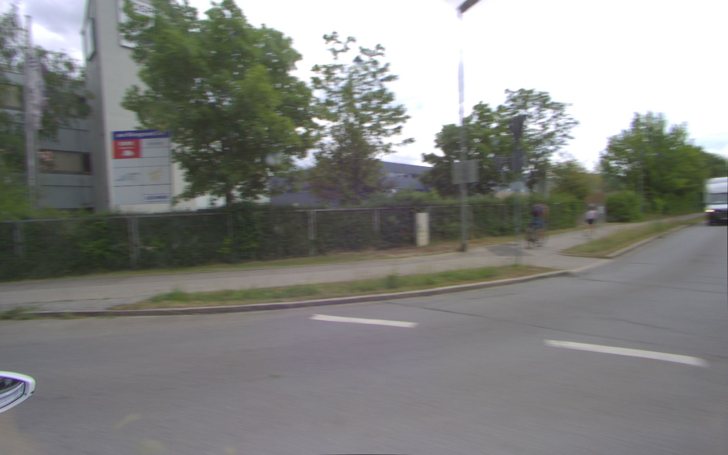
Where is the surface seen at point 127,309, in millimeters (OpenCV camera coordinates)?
(-4215, 1279, 6620)

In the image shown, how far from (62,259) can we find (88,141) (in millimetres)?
24645

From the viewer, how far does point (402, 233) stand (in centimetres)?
1676

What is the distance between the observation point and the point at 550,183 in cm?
2874

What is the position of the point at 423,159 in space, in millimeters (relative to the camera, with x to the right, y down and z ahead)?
(3768, -4581, 23642)

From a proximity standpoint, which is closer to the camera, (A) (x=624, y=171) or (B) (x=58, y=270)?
(B) (x=58, y=270)

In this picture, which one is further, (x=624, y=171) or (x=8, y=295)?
(x=624, y=171)

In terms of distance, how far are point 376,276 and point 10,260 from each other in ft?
36.4

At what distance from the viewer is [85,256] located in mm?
11510

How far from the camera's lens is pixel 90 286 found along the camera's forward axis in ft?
28.9

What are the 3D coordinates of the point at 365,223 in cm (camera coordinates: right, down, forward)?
(4, -45, 1558)

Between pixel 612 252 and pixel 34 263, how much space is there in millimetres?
17994

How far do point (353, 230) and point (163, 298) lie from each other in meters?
8.98

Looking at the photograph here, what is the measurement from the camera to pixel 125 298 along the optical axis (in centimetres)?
741

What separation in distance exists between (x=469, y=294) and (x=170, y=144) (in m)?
10.9

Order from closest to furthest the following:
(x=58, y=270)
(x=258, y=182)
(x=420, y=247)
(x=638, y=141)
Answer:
1. (x=58, y=270)
2. (x=258, y=182)
3. (x=420, y=247)
4. (x=638, y=141)

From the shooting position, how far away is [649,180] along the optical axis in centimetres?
4136

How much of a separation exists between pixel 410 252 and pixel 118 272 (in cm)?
961

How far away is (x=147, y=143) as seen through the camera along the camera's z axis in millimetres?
12569

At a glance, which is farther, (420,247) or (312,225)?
(420,247)

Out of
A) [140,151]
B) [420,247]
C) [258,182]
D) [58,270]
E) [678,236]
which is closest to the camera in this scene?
[58,270]

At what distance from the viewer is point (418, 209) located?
16948mm

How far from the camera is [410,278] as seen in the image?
8.56 metres
